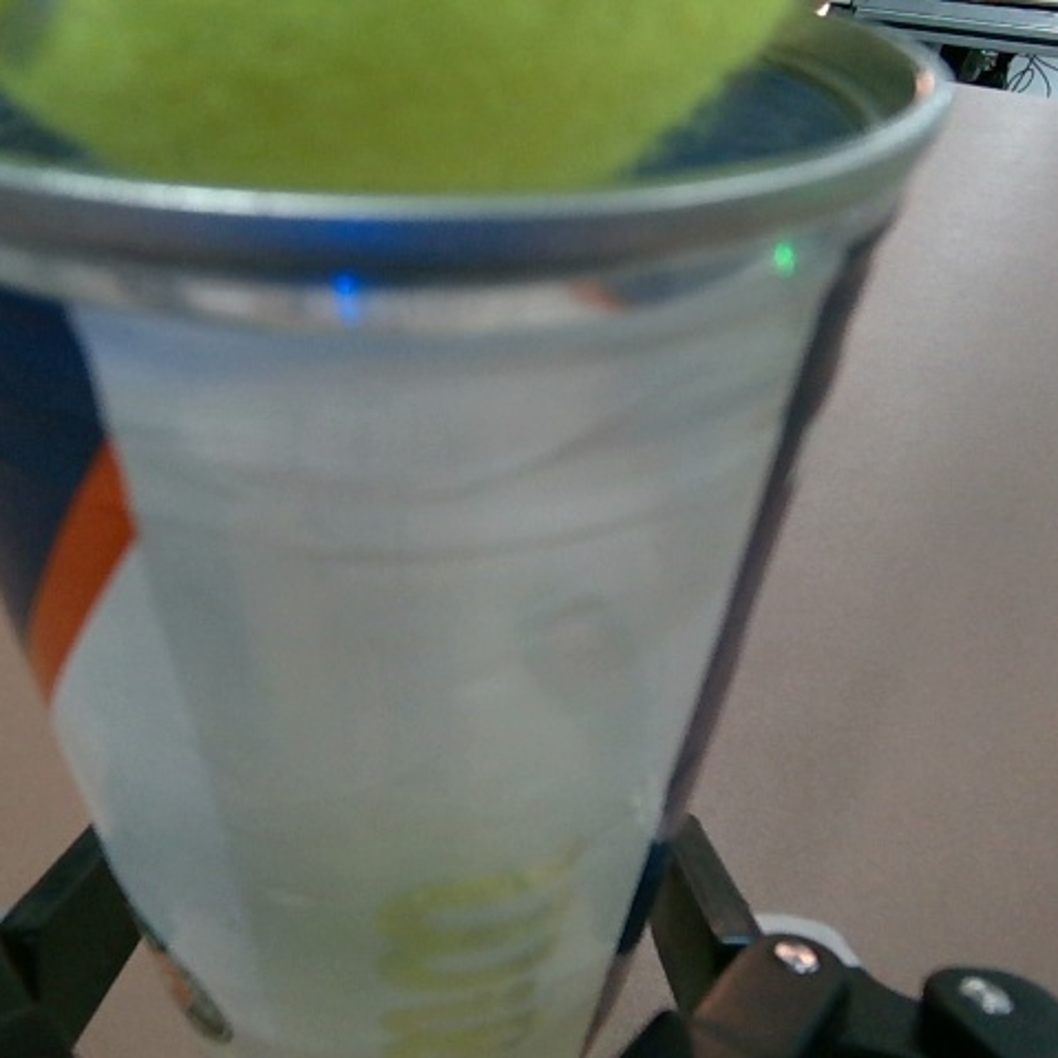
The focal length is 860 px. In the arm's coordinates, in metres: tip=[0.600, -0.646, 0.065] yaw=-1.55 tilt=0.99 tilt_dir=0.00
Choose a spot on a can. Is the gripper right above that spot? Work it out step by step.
Can: pixel (403, 665)
Where the gripper would land: (399, 863)
Error right in the image ≈ 0.004 m
Error up in the image ≈ -0.018 m (as if seen from straight overhead; perspective puts the point's pixel above the landing spot)
Image right, in the arm's axes = (cos(yaw), sin(yaw)) = (cos(-1.55), sin(-1.55)) = (0.021, -1.000)
Image up, in the arm's axes = (-sin(yaw), cos(yaw)) = (1.000, 0.021)
Move = error right * image right + error up * image up = 0.004 * (0.021, -1.000) + (-0.018) * (1.000, 0.021) = (-0.018, -0.004) m
New position = tip + move = (0.600, -0.646) + (-0.018, -0.004) = (0.582, -0.650) m
Length of the move = sqrt((-0.018)^2 + (-0.004)^2) = 0.018 m
Lined up (within 0.02 m)? 0.018 < 0.02, so yes
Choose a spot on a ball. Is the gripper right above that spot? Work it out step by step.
Ball: pixel (383, 78)
Where the gripper would land: (399, 863)
Error right in the image ≈ -0.006 m
Error up in the image ≈ 0.129 m
Image right, in the arm's axes = (cos(yaw), sin(yaw)) = (cos(-1.55), sin(-1.55)) = (0.021, -1.000)
Image up, in the arm's axes = (-sin(yaw), cos(yaw)) = (1.000, 0.021)
Move = error right * image right + error up * image up = -0.006 * (0.021, -1.000) + 0.129 * (1.000, 0.021) = (0.129, 0.009) m
New position = tip + move = (0.600, -0.646) + (0.129, 0.009) = (0.729, -0.637) m
Length of the move = sqrt(0.129^2 + 0.009^2) = 0.129 m
Lined up (within 0.02 m)? 0.129 >= 0.02, so no
